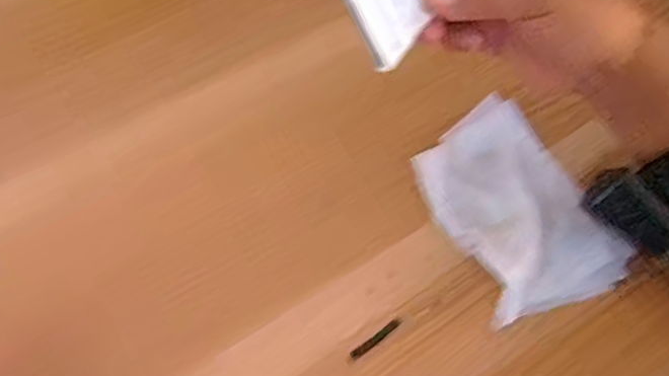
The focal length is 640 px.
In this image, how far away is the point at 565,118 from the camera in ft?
1.20

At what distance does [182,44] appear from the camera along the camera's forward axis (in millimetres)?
597

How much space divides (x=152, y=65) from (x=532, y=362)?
0.42m

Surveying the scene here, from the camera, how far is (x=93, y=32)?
1.908ft

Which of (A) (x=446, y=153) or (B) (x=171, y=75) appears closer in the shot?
(A) (x=446, y=153)

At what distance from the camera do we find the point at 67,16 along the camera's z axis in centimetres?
57.3

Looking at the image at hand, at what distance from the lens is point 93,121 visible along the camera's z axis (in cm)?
60.3

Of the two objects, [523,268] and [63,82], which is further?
[63,82]

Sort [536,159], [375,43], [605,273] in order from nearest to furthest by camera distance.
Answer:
[375,43], [605,273], [536,159]

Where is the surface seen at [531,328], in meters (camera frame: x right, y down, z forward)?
(0.116, 0.082, 0.364)

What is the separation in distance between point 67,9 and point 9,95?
84 millimetres

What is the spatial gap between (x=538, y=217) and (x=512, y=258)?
36 mm

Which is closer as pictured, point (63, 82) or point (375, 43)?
point (375, 43)

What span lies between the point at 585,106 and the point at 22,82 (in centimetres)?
45.9

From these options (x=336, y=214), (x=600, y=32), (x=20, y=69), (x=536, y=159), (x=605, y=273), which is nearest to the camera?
(x=600, y=32)

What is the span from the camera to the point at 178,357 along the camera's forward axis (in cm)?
42.0

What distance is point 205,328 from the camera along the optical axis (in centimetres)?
43.6

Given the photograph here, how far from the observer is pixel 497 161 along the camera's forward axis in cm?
39.7

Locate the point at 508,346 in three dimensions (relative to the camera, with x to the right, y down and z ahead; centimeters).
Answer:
(10.3, 9.2, 36.8)

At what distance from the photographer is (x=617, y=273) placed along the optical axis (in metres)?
0.35

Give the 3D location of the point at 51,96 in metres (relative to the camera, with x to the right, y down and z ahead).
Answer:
(-0.232, -0.079, 0.587)

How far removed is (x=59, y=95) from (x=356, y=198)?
0.941ft

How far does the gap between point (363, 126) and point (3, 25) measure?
31.0 cm
